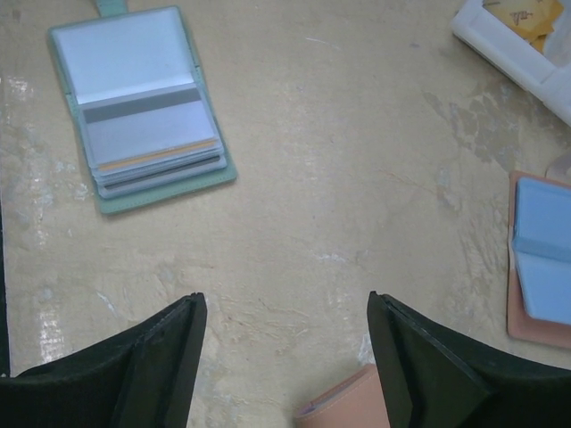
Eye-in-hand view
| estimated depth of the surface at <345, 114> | 351 mm |
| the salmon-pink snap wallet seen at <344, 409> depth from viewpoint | 259 mm |
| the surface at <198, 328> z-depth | 136 mm |
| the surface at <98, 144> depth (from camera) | 279 mm |
